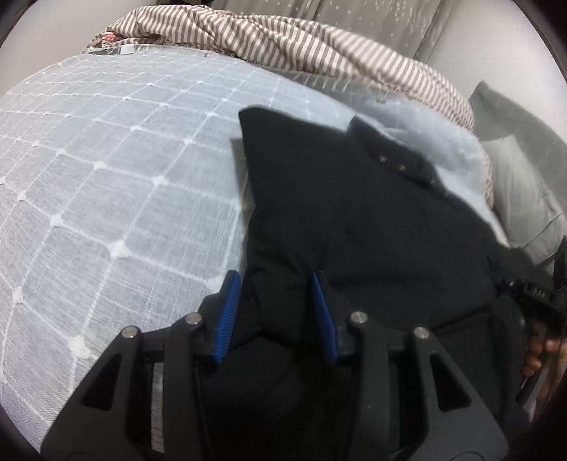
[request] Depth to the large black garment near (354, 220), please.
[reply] ~15.6 cm
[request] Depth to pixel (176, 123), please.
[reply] ~20.8 cm
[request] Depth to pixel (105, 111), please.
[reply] ~18.5 cm
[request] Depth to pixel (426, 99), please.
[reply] ~49.2 cm
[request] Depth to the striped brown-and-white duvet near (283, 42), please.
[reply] ~45.1 cm
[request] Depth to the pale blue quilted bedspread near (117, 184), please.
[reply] ~13.4 cm
